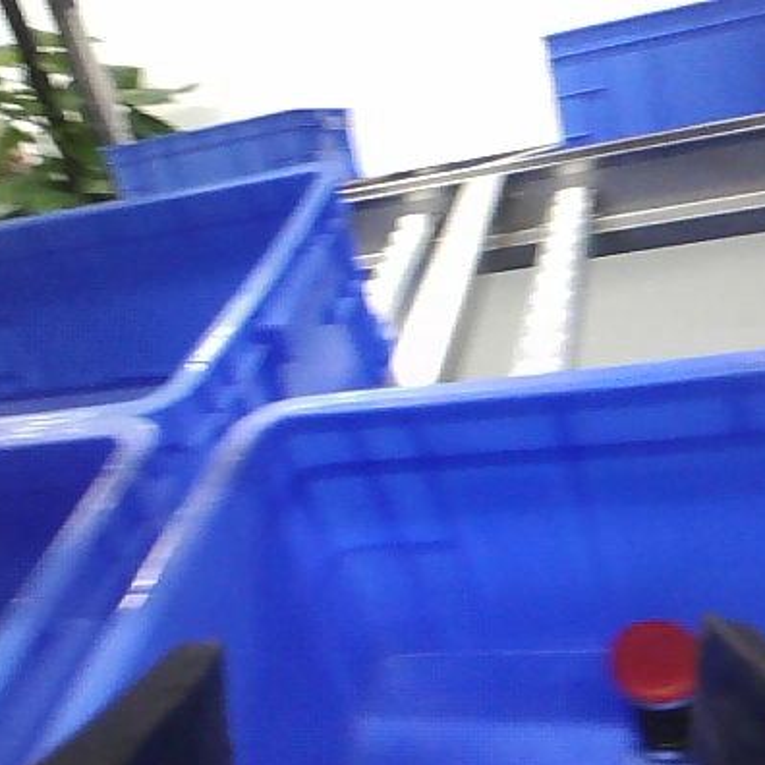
> I need the approach-axis distance from the fingertips to the red cap at [653, 655]. I need it in cm.
Approximately 22.4 centimeters.
> For the next grasp on the red cap at [653, 655], shift left or shift right?
Confirmed: right.
